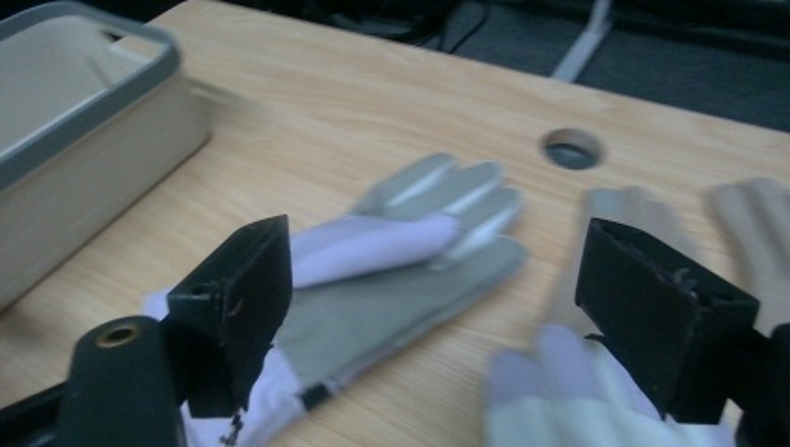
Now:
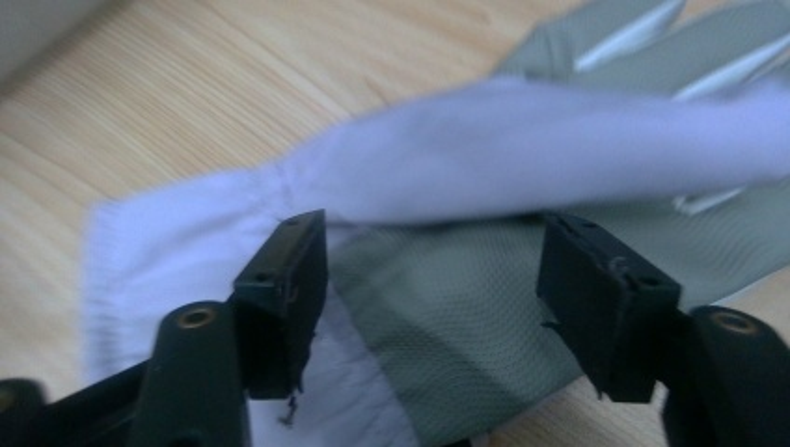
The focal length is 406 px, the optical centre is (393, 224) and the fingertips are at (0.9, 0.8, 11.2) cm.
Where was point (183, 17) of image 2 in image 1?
[189, 193]
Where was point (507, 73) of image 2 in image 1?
[353, 213]
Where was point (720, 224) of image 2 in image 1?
[450, 274]
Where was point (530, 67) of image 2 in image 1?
[363, 209]
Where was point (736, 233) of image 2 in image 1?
[456, 278]
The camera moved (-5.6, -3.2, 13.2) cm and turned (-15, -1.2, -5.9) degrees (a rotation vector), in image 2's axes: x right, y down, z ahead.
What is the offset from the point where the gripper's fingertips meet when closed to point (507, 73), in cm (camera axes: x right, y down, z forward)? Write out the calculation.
In image 1: (353, 213)
Lens distortion: small
Corrected for the turn = (353, 213) rotated by (15, 1.2, 5.9) degrees = (367, 100)
Shift in x = 367 − 507 = -140 px
Pixels from centre = 367 − 393 = -26 px
Depth = (focal length × move right − pixels from centre × move ahead) ÷ shift = (406 × (-5.6) − (-26) × 13.2) ÷ (-140) = (-2273.6 − (-343.2)) ÷ (-140) = -1930.4 ÷ (-140) = 13.8 cm
Right of the camera = (x − centre x) × depth ÷ focal length = (507 − 393) × 13.8 ÷ 406 = 3.9 cm
Down from the camera = (y − centre y) × depth ÷ focal length = (73 − 224) × 13.8 ÷ 406 = -5.1 cm
From the fingertips = (right, down, depth) − fingertips = (3.9, -5.1, 13.8) − (0.9, 0.8, 11.2) = (3.0, -5.9, 2.6) cm
Would the fingertips close on that exact spot? no
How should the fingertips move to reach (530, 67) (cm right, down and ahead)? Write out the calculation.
In image 1: (363, 209)
Lens distortion: small
Corrected for the turn = (363, 209) rotated by (15, 1.2, 5.9) degrees = (378, 96)
Shift in x = 378 − 530 = -152 px
Pixels from centre = 378 − 393 = -15 px
Depth = (focal length × move right − pixels from centre × move ahead) ÷ shift = (406 × (-5.6) − (-15) × 13.2) ÷ (-152) = (-2273.6 − (-198)) ÷ (-152) = -2075.6 ÷ (-152) = 13.7 cm
Right of the camera = (x − centre x) × depth ÷ focal length = (530 − 393) × 13.7 ÷ 406 = 4.6 cm
Down from the camera = (y − centre y) × depth ÷ focal length = (67 − 224) × 13.7 ÷ 406 = -5.3 cm
From the fingertips = (right, down, depth) − fingertips = (4.6, -5.3, 13.7) − (0.9, 0.8, 11.2) = (3.7, -6.1, 2.5) cm
Would the fingertips close on that exact spot? no
